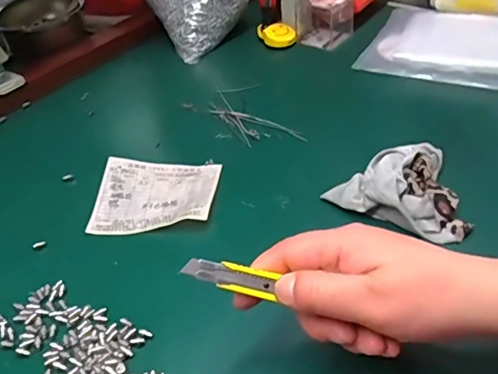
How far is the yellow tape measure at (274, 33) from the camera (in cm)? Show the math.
Edges: (257, 35), (297, 35)
Physical size ≈ 5.3 cm
Apparent size = 297 - 257 = 40 px
Focal length ≈ 510 px
Depth = focal length × physical size / apparent size = 510 × 5.3 / 40 = 67.6 cm
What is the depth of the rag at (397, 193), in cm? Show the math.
Edges: (332, 187), (465, 237)
Physical size ≈ 11.9 cm
Apparent size = √((465 - 332)² + (237 - 187)²) = 142 px
Depth = focal length × physical size / apparent size = 510 × 11.9 / 142 = 42.7 cm
